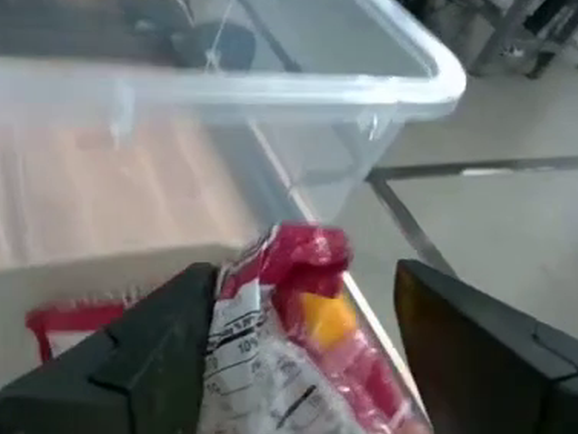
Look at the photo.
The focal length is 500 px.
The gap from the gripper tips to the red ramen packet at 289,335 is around 12 mm.
